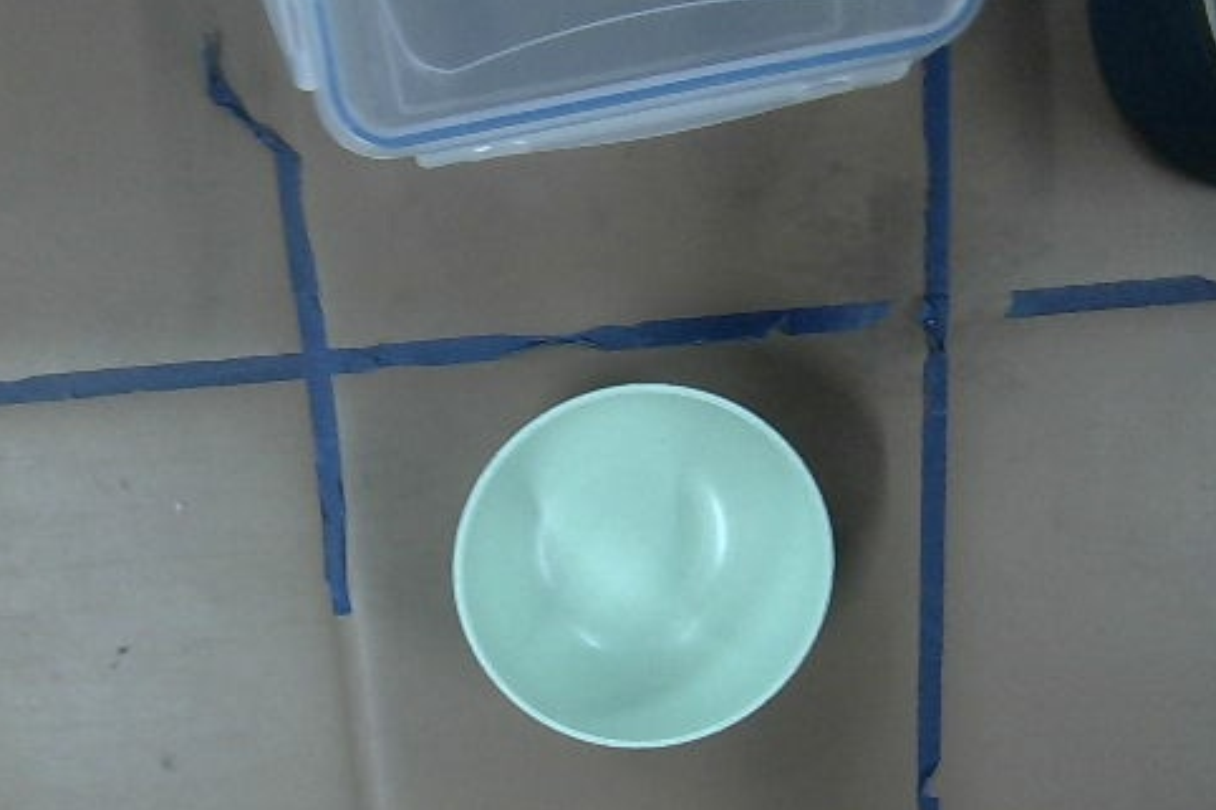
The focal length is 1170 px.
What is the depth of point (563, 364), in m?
0.432
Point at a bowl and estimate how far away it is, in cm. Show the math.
Location: (644, 541)
Edge pixels: (452, 565), (831, 565)
Span in pixels = 831 − 452 = 379 px
Actual span ≈ 13.8 cm
Distance from the camera = focal length × actual span / span in pixels = 1170 × 13.8 / 379 = 42.6 cm
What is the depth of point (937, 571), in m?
0.452
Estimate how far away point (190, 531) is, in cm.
45.2
